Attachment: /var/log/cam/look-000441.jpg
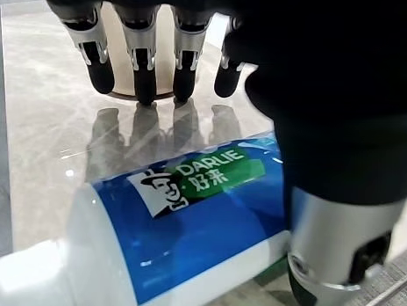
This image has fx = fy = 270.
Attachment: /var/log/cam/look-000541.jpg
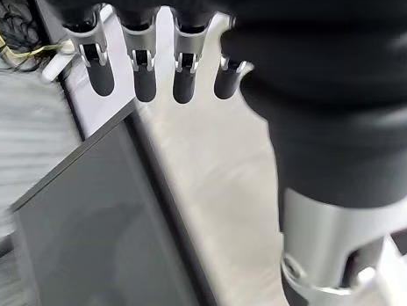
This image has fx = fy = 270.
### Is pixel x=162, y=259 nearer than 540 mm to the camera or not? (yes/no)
yes

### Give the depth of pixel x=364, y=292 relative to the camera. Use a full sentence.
Pixel x=364, y=292 is at a depth of 278 mm.

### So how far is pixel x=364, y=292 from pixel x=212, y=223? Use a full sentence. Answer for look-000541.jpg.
Pixel x=364, y=292 and pixel x=212, y=223 are 164 mm apart.

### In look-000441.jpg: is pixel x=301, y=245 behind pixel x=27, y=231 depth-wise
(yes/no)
no

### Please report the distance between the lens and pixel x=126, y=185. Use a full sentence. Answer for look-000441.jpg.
The camera is separated from pixel x=126, y=185 by 81 mm.

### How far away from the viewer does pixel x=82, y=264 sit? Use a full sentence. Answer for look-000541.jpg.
Pixel x=82, y=264 appears at a camera distance of 437 mm.

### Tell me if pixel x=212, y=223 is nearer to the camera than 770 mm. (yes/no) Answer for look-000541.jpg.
yes

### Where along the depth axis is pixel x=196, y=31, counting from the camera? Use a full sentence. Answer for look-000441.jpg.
The estimated depth of pixel x=196, y=31 from the camera is 142 mm.

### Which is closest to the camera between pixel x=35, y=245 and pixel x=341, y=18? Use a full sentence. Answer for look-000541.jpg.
Of the two, pixel x=35, y=245 and pixel x=341, y=18, the one nearest the camera is pixel x=341, y=18.

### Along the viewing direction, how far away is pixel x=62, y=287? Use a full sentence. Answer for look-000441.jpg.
The picture puts pixel x=62, y=287 at a depth of 70 mm.

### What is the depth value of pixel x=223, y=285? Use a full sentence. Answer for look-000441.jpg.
Looking through the camera, pixel x=223, y=285 is about 78 mm away.

